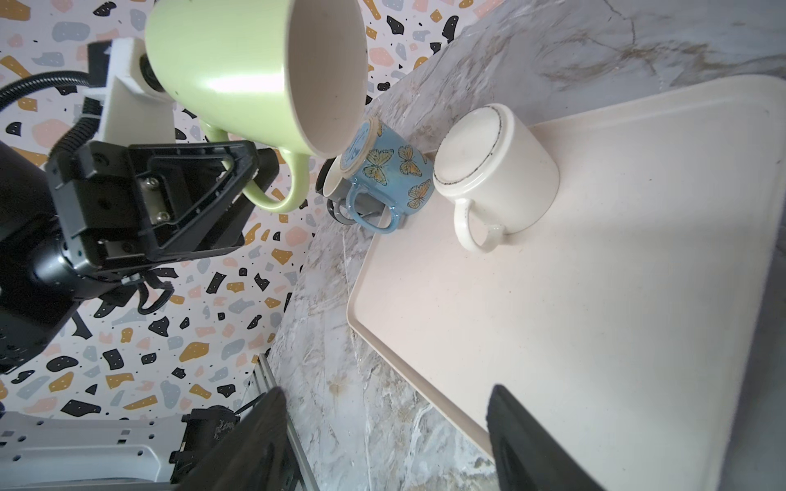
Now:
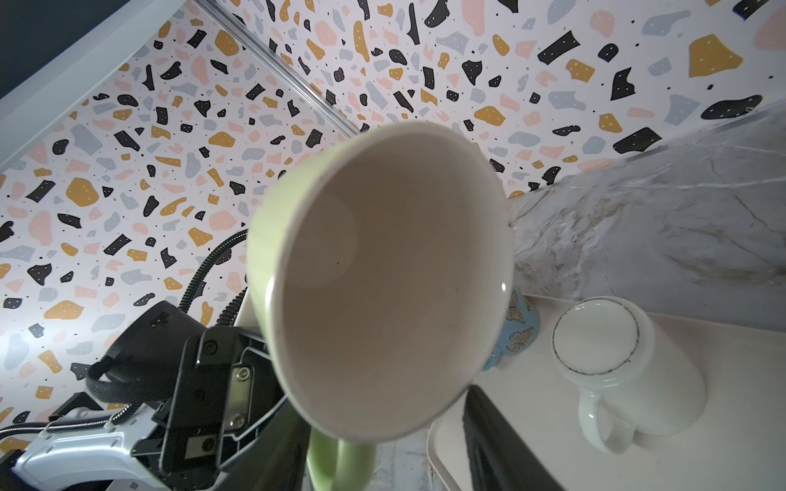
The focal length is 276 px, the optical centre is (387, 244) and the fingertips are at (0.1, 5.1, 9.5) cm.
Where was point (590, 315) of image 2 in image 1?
[463, 128]
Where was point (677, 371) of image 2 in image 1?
[534, 159]
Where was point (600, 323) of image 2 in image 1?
[470, 129]
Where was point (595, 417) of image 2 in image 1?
[467, 224]
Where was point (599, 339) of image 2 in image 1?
[468, 144]
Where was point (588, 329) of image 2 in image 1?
[461, 138]
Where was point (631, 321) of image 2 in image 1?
[495, 117]
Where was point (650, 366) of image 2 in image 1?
[509, 152]
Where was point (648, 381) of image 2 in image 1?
[509, 173]
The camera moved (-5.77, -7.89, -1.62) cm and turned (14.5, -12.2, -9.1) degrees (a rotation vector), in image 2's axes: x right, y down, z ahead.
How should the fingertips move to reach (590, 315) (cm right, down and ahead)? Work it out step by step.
Match in image 1: (463, 128)
Lens distortion: small, but non-square pixels can throw off triangulation
Depth ≈ 25.2 cm
Right of the camera ≈ 18.6 cm
Down from the camera ≈ 6.1 cm
From the fingertips = (right, down, depth) - fingertips = (18.6, 6.1, 25.2) - (0.1, 5.1, 9.5) = (18.5, 1.0, 15.7) cm
If I closed now, would that point be between the fingertips? no
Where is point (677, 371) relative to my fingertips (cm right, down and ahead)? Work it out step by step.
Match in image 1: (534, 159)
Lens distortion: small, but non-square pixels can throw off triangulation
Depth ≈ 21.3 cm
Right of the camera ≈ 22.5 cm
Down from the camera ≈ 9.2 cm
From the fingertips = (right, down, depth) - fingertips = (22.5, 9.2, 21.3) - (0.1, 5.1, 9.5) = (22.4, 4.1, 11.8) cm
If I closed now, would that point be between the fingertips? no
